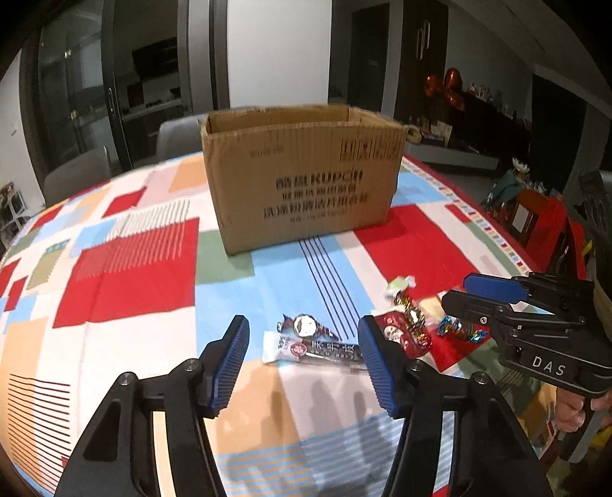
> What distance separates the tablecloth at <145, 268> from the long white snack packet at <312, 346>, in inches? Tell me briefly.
About 9.4 inches, straight-line.
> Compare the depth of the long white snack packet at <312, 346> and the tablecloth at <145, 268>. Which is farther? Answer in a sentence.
I'd go with the tablecloth.
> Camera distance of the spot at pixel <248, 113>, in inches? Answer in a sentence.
That's 11.2 inches.
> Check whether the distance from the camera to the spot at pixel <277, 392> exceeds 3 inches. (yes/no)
Yes
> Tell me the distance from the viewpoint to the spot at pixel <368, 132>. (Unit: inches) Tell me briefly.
Maybe 8.5 inches.
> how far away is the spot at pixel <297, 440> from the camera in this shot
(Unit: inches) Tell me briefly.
5.6 inches.
